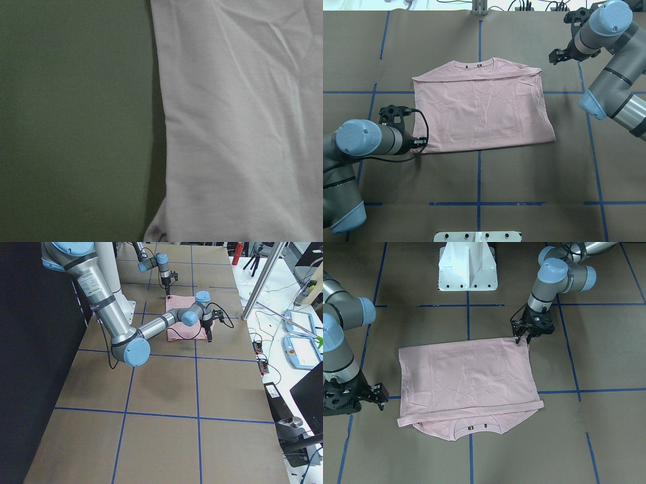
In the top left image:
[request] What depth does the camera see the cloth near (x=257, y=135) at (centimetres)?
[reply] 16.9 centimetres, roughly.
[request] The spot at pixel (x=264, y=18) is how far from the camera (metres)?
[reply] Roughly 0.192 metres from the viewpoint.
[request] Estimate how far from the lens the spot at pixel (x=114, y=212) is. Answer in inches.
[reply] It's about 6.2 inches away.
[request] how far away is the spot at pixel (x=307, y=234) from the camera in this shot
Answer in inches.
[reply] About 6.4 inches from the camera.
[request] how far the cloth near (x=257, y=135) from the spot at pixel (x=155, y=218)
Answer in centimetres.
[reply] The distance is about 7.6 centimetres.
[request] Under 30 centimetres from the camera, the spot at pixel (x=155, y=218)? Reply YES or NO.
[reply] YES
